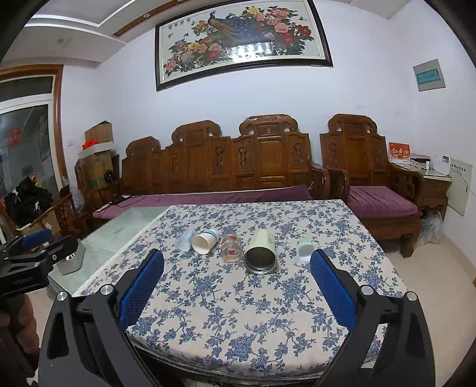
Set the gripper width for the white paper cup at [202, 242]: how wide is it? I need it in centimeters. Roughly 6.3 centimeters.
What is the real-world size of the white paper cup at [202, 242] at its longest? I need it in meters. 0.096 meters end to end.
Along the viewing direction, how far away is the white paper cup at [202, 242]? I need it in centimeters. Depth: 58.9 centimeters.
